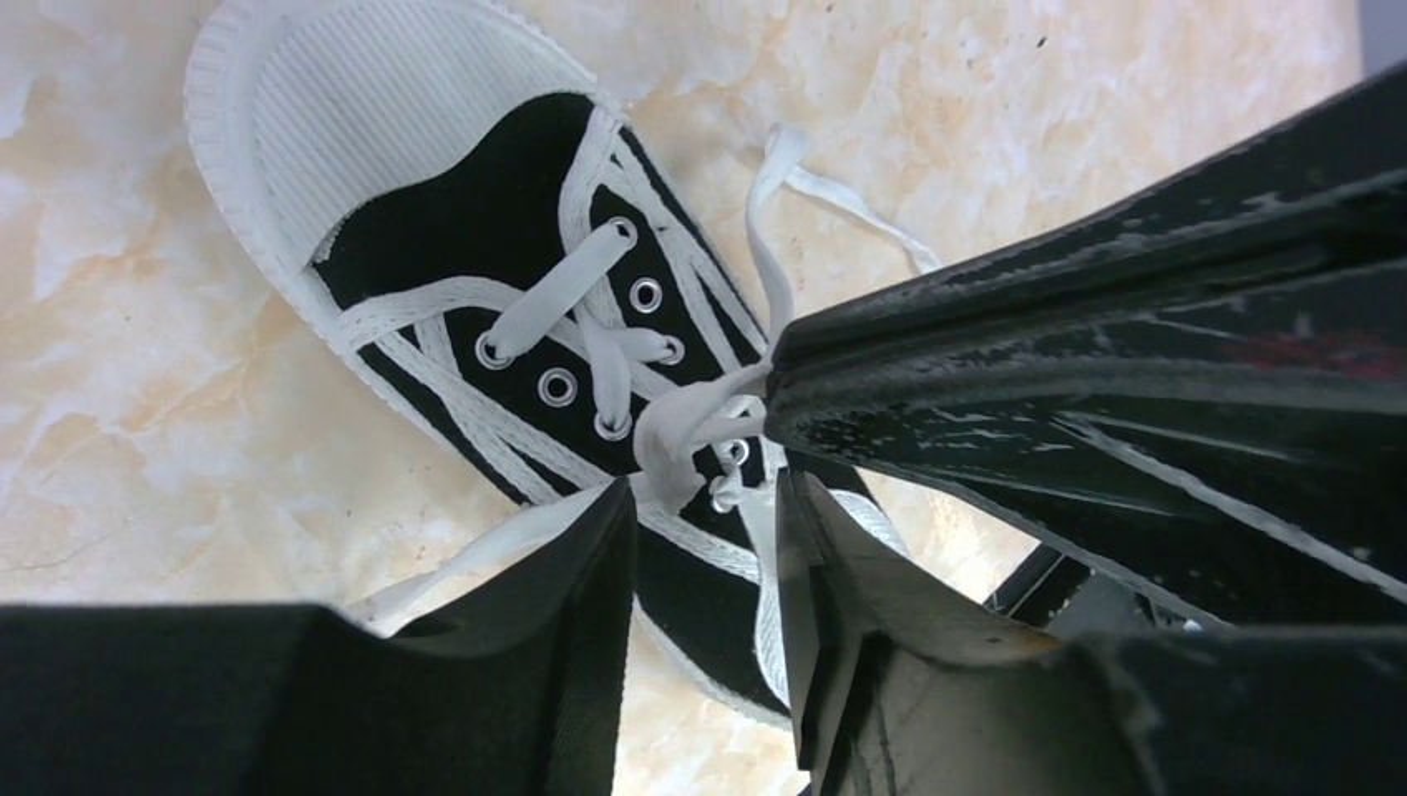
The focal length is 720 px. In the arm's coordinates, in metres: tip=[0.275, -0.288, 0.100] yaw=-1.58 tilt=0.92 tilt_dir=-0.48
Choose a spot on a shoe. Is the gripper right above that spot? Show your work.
Shoe: at (462, 223)
Going straight down, the gripper lands at: (685, 480)
Gap right in the picture ≈ -0.042 m
Gap up in the picture ≈ 0.057 m
Picture right, in the arm's axes = (cos(yaw), sin(yaw)) = (cos(-1.58), sin(-1.58)) = (-0.009, -1.000)
Picture up, in the arm's axes = (-sin(yaw), cos(yaw)) = (1.000, -0.009)
Move = gap right × picture right + gap up × picture up = -0.042 × (-0.009, -1.000) + 0.057 × (1.000, -0.009) = (0.057, 0.041) m
Target = tip + move = (0.275, -0.288) + (0.057, 0.041) = (0.332, -0.247) m
Length of the move = √(0.057² + 0.041²) = 0.070 m
Lined up (within 0.02 m)? 0.070 ≥ 0.02, so no
